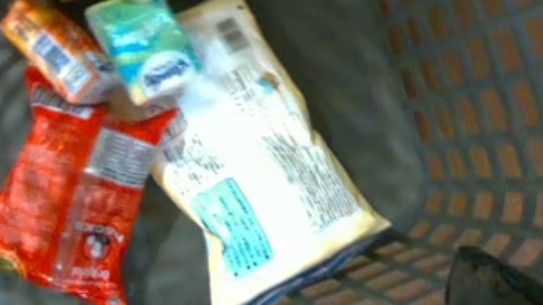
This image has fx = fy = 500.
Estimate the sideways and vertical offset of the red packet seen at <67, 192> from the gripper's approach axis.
It's 8.4cm to the left and 11.5cm down in the gripper's frame.

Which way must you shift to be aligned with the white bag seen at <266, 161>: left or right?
Right, I think.

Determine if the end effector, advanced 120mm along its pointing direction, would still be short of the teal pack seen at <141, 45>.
yes

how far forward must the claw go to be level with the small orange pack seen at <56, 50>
That'd be 22.3cm.

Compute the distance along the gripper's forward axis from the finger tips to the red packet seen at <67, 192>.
18.2cm more.

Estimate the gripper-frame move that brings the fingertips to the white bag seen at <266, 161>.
The TCP reaches the white bag seen at <266, 161> after a tool-frame translation of 4.2cm to the right, 11.4cm down and 21.5cm forward.

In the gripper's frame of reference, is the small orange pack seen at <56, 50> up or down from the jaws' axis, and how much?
Go 3.7cm down.

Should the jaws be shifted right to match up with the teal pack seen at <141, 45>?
no

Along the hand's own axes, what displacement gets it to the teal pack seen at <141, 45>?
Using the gripper's own axes, the move from the fingertips to the teal pack seen at <141, 45> is 4.0cm to the left, 3.9cm down and 23.5cm forward.

